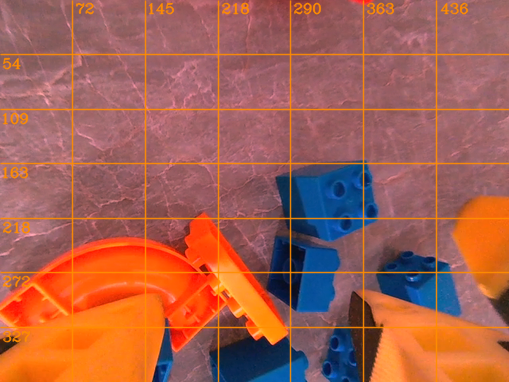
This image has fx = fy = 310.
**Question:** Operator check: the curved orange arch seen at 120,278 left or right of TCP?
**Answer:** Left.

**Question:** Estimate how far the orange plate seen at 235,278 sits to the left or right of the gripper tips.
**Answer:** Left: 8 mm.

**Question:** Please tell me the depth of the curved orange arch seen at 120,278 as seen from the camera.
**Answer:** Approx. 132 mm.

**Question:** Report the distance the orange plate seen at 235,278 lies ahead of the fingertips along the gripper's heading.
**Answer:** Approx. 35 mm.

